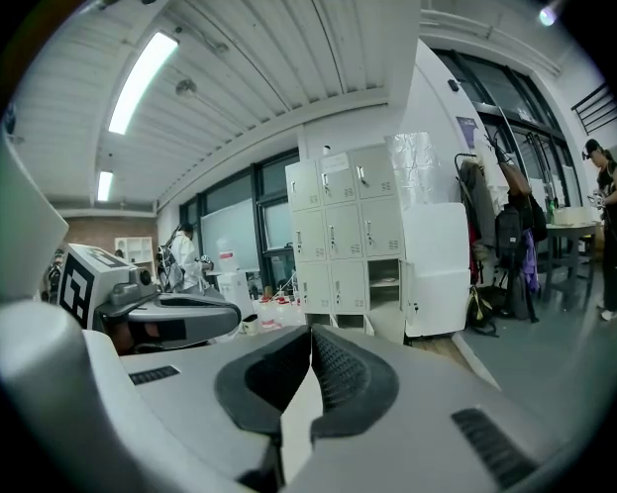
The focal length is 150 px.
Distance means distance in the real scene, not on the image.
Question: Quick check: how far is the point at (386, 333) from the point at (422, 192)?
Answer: 1242mm

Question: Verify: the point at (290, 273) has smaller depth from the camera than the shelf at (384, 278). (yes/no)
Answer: no

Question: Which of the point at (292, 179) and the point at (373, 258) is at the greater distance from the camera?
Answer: the point at (292, 179)

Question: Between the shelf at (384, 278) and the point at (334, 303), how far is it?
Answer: 531mm

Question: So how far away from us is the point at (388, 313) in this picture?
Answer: 1111mm

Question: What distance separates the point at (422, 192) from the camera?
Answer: 1031mm

